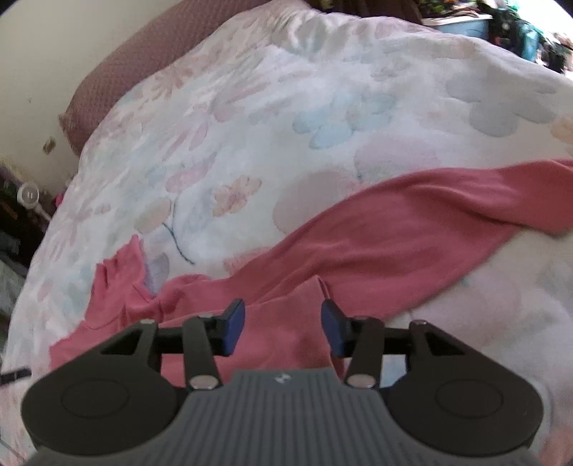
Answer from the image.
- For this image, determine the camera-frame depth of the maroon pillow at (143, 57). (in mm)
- 1215 mm
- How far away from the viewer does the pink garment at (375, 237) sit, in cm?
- 21.0 cm
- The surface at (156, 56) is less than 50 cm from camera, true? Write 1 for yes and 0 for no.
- 0
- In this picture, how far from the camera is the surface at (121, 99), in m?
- 1.253 m
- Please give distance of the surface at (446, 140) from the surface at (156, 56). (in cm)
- 173.0 cm
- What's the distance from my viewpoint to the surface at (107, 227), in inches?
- 20.3 in
